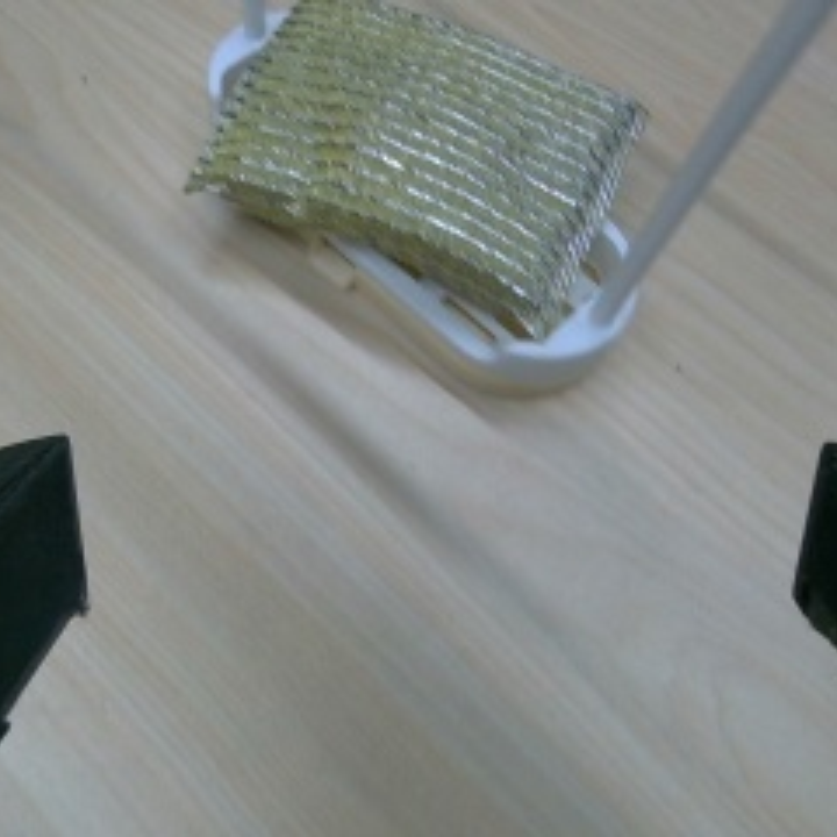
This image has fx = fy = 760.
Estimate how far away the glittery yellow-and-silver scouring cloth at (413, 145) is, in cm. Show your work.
Physical size ≈ 12.3 cm
Edge pixels: (247, 73), (599, 226)
Size in the image = √((599 - 247)² + (226 - 73)²) = 384 px
Depth = focal length × physical size / size in the image = 760 × 12.3 / 384 = 24.3 cm
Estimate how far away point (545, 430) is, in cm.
24.0
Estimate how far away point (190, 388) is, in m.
0.237
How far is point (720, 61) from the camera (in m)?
0.314
